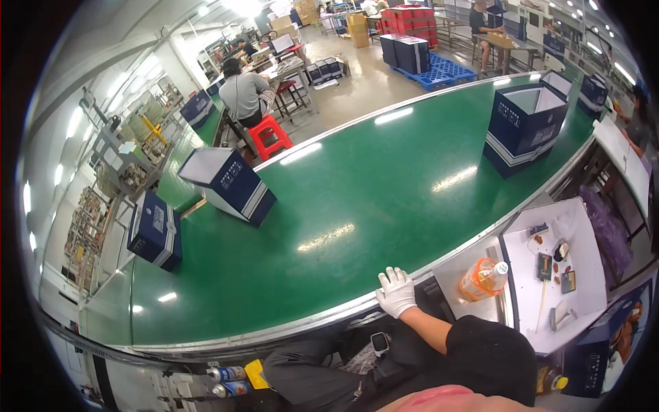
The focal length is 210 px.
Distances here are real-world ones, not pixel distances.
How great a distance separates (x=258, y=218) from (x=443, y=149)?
2.765 ft

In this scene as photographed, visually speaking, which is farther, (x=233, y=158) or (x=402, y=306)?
(x=233, y=158)

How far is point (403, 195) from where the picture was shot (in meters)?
0.740

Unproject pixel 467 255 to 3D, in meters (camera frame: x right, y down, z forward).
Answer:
(0.372, 0.151, 0.548)

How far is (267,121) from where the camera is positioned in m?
1.913

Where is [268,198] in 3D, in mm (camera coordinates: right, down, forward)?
(-323, -29, 860)

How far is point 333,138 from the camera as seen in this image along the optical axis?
1031 millimetres

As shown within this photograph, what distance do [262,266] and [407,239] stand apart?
56.0 cm

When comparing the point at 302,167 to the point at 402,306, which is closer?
the point at 402,306

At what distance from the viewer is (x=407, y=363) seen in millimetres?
412

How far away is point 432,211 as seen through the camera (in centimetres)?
69.3

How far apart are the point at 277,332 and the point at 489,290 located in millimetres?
635

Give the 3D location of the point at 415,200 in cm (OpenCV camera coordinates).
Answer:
(25.4, -1.8, 72.5)

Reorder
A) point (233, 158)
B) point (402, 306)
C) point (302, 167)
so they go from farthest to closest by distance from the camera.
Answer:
point (302, 167) → point (233, 158) → point (402, 306)

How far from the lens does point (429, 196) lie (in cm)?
72.1

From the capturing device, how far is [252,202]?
78.7cm

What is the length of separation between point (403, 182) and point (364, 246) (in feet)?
0.922

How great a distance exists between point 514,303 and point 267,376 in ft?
2.528

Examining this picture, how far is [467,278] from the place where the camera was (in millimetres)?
440

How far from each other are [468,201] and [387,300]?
45.4 cm

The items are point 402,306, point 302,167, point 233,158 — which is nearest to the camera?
point 402,306

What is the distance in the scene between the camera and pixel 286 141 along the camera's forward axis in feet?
7.056
